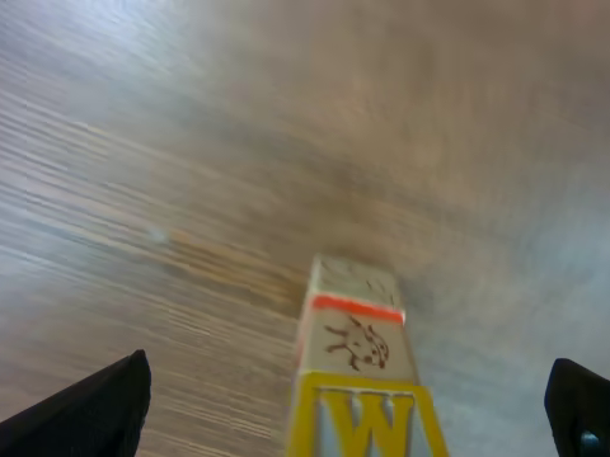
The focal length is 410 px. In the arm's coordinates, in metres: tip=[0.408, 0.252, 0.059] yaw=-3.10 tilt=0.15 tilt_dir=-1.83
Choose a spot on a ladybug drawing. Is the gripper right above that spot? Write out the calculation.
Ladybug drawing: pixel (365, 343)
Where the gripper would land: (345, 339)
Gap right in the image ~ 0.006 m
Gap up in the image ~ -0.004 m
Image right, in the arm's axes = (cos(yaw), sin(yaw)) = (cos(-3.10), sin(-3.10)) = (-0.999, -0.042)
Image up, in the arm's axes = (-sin(yaw), cos(yaw)) = (0.042, -0.999)
Move = gap right * image right + gap up * image up = 0.006 * (-0.999, -0.042) + (-0.004) * (0.042, -0.999) = (-0.006, 0.004) m
New position = tip + move = (0.408, 0.252) + (-0.006, 0.004) = (0.402, 0.256) m
Length of the move = sqrt((-0.006)**2 + 0.004**2) = 0.007 m
Lined up (within 0.02 m)? 0.007 < 0.02, so yes
